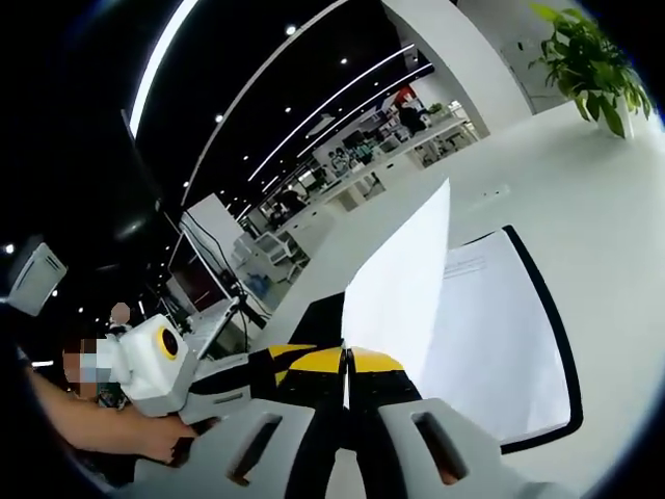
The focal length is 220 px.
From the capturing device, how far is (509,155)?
0.46m

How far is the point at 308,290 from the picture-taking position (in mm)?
652

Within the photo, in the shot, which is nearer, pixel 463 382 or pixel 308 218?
pixel 463 382

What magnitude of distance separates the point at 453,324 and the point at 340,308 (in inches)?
10.41

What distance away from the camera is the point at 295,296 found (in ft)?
2.23

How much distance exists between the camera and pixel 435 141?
3.58 m

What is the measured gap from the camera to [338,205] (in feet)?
9.63

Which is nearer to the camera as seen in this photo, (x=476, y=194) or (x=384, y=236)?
(x=476, y=194)

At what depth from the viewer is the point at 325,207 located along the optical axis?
2.71m

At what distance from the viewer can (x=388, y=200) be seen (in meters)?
0.89

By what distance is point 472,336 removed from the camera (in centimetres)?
19.5

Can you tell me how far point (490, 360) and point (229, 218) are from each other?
5028 mm

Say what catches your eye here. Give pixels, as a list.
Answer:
- sheet [406, 271]

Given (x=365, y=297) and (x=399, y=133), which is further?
(x=399, y=133)

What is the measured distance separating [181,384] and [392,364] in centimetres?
16.2

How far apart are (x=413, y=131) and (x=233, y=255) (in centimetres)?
440.9

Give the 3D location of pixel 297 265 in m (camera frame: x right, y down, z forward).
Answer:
(-0.690, 0.176, 3.408)

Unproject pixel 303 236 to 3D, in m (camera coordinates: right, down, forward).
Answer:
(-0.503, -0.240, 2.901)
